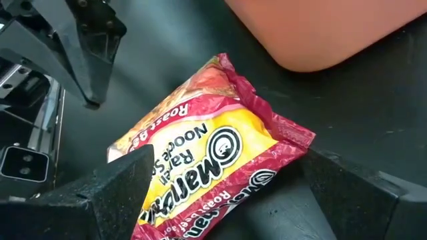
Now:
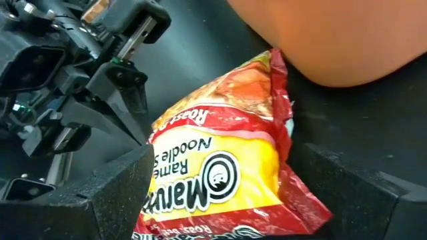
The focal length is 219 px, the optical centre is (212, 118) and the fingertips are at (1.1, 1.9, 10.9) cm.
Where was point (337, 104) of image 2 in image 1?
[299, 86]
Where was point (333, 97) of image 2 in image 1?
[297, 81]
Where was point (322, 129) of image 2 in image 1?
[285, 105]
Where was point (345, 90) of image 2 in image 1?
[306, 75]
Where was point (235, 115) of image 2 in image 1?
[214, 97]
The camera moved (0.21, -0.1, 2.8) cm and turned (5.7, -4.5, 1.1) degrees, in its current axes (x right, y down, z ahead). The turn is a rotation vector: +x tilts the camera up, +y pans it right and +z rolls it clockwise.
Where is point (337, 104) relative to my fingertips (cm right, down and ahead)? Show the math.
Match in image 1: (299, 86)
Lens distortion: small
Without the rotation = (299, 86) rotated by (-5.7, 4.5, -1.1) degrees = (318, 105)
Parallax in x = 318 - 337 = -19 px
Pixels from centre = 318 - 212 = 106 px
Depth = (focal length · move right - pixels from centre · move ahead) / parallax = (219 · 0.21 - 106 · 2.8) / (-19) = (45.99 - 296.8) / (-19) = -250.81 / (-19) = 13.2 cm
Right of the camera ≈ 7.7 cm
Down from the camera ≈ -0.9 cm
From the fingertips = (right, down, depth) - fingertips = (7.7, -0.9, 13.2) - (1.1, 1.9, 10.9) = (6.6, -2.8, 2.3) cm
Would the fingertips close on that exact spot? no
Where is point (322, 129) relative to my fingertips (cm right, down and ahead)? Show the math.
Match in image 1: (285, 105)
Lens distortion: small
Without the rotation = (285, 105) rotated by (-5.7, 4.5, -1.1) degrees = (305, 125)
Parallax in x = 305 - 322 = -17 px
Pixels from centre = 305 - 212 = 93 px
Depth = (focal length · move right - pixels from centre · move ahead) / parallax = (219 · 0.21 - 93 · 2.8) / (-17) = (45.99 - 260.4) / (-17) = -214.41 / (-17) = 12.6 cm
Right of the camera = (x - centre x) · depth / focal length = (322 - 212) · 12.6 / 219 = 6.3 cm
Down from the camera = (y - centre y) · depth / focal length = (129 - 118) · 12.6 / 219 = 0.6 cm
From the fingertips = (right, down, depth) - fingertips = (6.3, 0.6, 12.6) - (1.1, 1.9, 10.9) = (5.2, -1.3, 1.7) cm
Would the fingertips close on that exact spot? no
